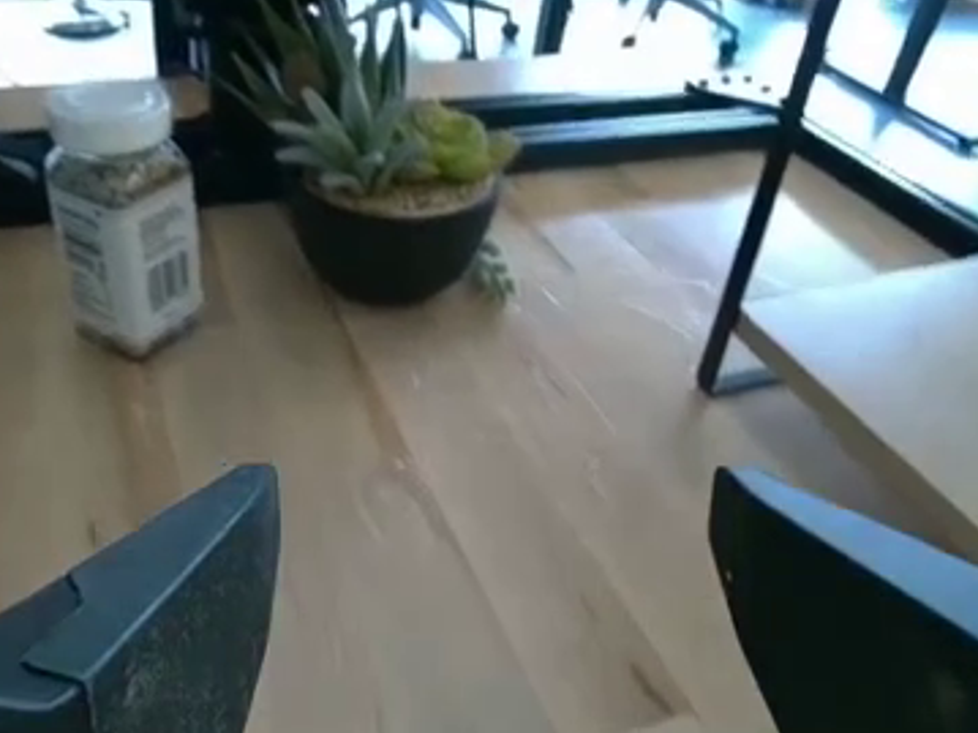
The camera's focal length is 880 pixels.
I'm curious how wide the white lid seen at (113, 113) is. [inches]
1.7in
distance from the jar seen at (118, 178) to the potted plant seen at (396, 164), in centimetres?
11.5cm
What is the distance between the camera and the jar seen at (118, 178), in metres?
0.325m
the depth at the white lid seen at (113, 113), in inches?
12.4in
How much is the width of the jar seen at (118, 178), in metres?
0.054m
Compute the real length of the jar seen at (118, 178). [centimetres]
10.9cm
